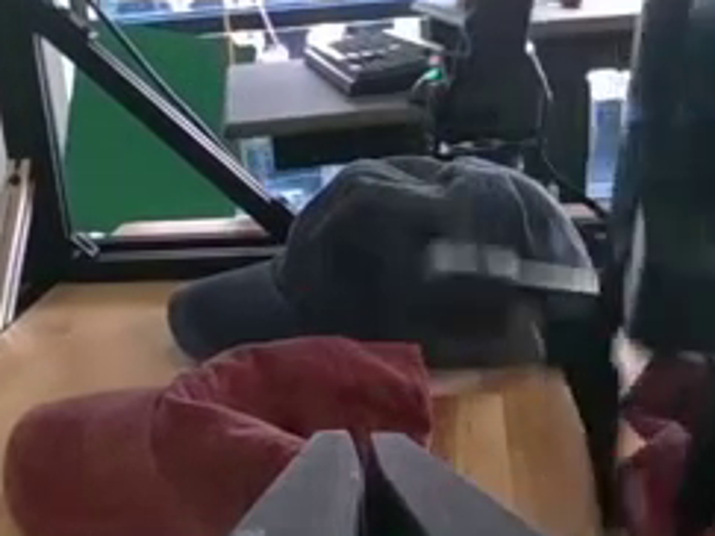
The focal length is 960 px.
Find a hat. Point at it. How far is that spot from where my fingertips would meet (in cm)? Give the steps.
Where the fingertips would meet: at (376, 472), depth ≈ 10.9 cm
Hat: at (142, 466), depth ≈ 40.0 cm
Ahead = object depth − fingertip depth = 40.0 − 10.9 = 29.1 cm
Right of the fingertips ≈ -6.9 cm
Down from the fingertips ≈ 4.7 cm
Distance = √(ahead² + right² + down²) = √(29.1² + (-6.9)² + 4.7²) = 30.3 cm
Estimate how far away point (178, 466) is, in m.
0.38
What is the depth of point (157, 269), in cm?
77.8
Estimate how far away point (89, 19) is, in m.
0.74
